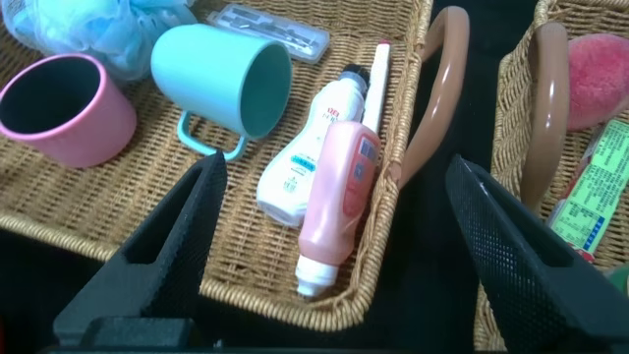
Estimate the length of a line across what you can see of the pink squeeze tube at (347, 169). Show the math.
Physical size ≈ 3.9 cm
Opposite edges: (320, 162), (374, 176)
Apparent size = √((374 − 320)² + (176 − 162)²) = 56 px
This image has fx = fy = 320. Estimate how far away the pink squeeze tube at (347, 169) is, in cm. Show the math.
Depth = focal length × physical size / apparent size = 320 × 3.9 / 56 = 22.3 cm
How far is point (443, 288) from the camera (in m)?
0.231
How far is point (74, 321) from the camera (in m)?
0.066
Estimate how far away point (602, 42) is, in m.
0.228
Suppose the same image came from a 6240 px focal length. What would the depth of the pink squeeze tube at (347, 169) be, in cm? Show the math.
Depth = focal length × physical size / apparent size = 6240 × 3.9 / 56 = 434.6 cm
